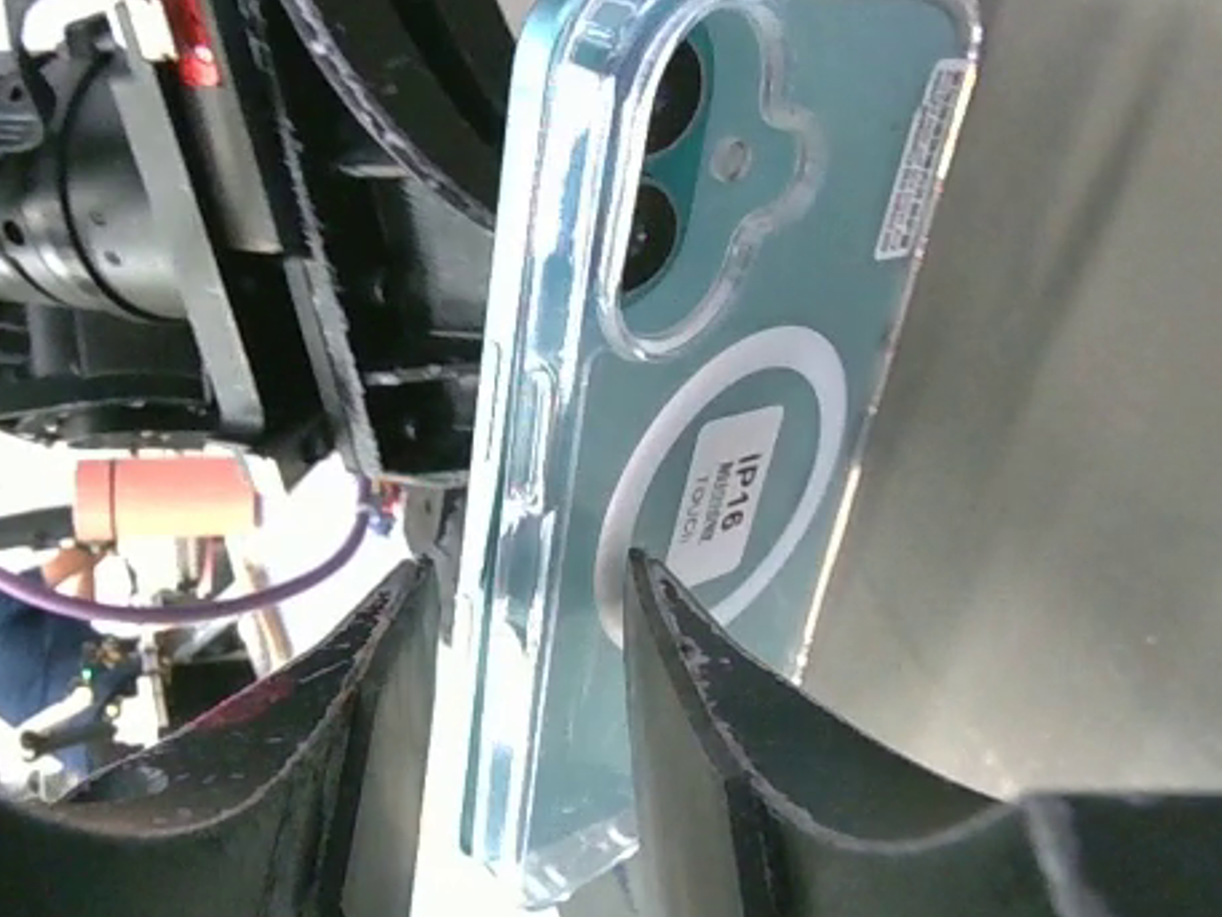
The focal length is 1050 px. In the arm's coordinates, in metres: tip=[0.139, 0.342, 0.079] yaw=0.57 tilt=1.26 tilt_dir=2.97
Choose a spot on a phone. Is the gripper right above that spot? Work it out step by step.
Phone: pixel (734, 132)
Going straight down, the gripper lands at: (532, 578)
Error right in the image ≈ 0.017 m
Error up in the image ≈ 0.062 m
Image right, in the arm's axes = (cos(yaw), sin(yaw)) = (cos(0.57), sin(0.57)) = (0.842, 0.540)
Image up, in the arm's axes = (-sin(yaw), cos(yaw)) = (-0.540, 0.842)
Move = error right × image right + error up × image up = 0.017 × (0.842, 0.540) + 0.062 × (-0.540, 0.842) = (-0.019, 0.061) m
Target = tip + move = (0.139, 0.342) + (-0.019, 0.061) = (0.120, 0.403) m
Length of the move = √((-0.019)² + 0.061²) = 0.064 m
Lined up (within 0.02 m)? 0.064 ≥ 0.02, so no
